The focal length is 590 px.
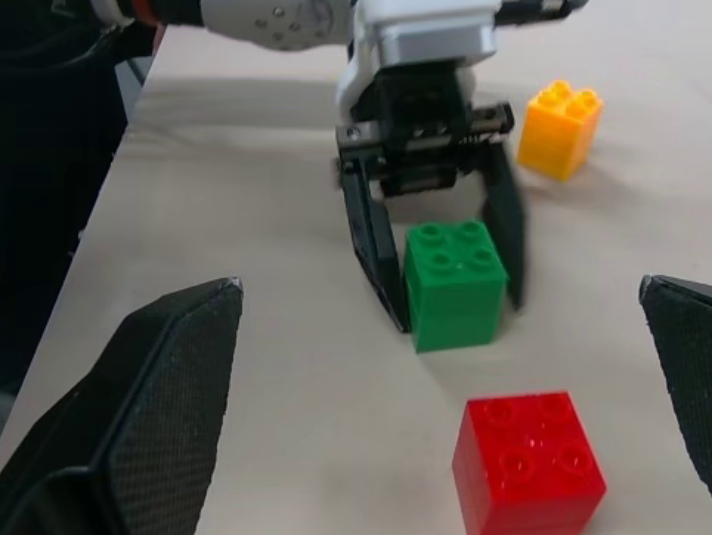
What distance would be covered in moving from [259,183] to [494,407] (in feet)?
0.593

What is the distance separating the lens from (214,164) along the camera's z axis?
312mm

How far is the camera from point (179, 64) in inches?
15.65

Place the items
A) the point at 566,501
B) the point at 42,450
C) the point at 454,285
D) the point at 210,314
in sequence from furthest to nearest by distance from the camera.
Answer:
the point at 454,285, the point at 566,501, the point at 210,314, the point at 42,450

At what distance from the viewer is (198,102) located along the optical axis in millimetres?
359

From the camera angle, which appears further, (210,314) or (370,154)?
(370,154)

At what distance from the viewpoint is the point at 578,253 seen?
0.263 m

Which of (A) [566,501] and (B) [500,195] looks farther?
(B) [500,195]

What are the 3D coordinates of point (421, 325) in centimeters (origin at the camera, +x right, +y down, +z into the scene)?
(2.5, 2.1, 21.5)

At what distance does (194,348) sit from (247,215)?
0.206 m

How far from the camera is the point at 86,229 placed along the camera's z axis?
27.5 centimetres

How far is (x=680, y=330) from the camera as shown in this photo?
3.43 inches

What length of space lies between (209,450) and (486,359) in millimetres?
154

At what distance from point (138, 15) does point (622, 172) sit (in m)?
0.264

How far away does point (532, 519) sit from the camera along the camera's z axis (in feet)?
0.515

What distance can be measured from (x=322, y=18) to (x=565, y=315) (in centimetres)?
17.5

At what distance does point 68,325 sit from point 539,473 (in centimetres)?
18.4

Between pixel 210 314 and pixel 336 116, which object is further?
pixel 336 116

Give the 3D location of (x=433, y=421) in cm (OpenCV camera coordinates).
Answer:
(2.7, 5.3, 20.4)

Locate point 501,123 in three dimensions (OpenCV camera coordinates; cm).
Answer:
(6.3, -6.2, 24.5)

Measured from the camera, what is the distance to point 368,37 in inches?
7.86

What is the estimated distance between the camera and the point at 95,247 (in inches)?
10.53

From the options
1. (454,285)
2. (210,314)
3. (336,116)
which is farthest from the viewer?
(336,116)
